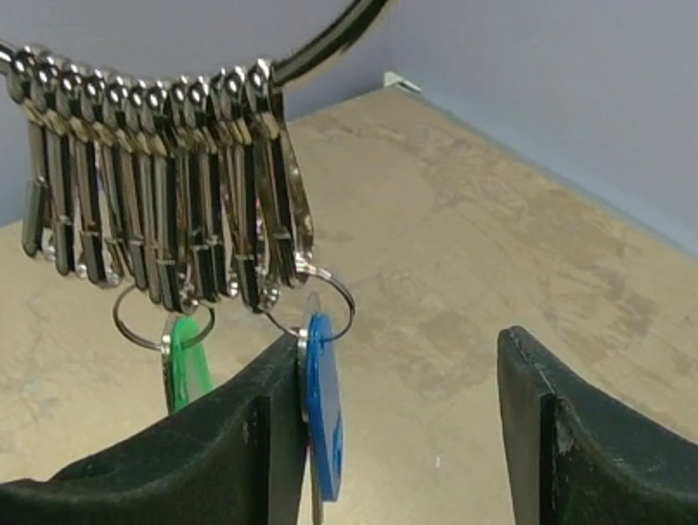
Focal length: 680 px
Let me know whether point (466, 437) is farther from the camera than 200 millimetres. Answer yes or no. Yes.
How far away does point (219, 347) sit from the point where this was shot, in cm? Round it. 52 centimetres.
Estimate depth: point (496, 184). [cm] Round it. 69 centimetres.
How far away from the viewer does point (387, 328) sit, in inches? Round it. 21 inches.
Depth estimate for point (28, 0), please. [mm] 595 millimetres.
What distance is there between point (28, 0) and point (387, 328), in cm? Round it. 41 centimetres.
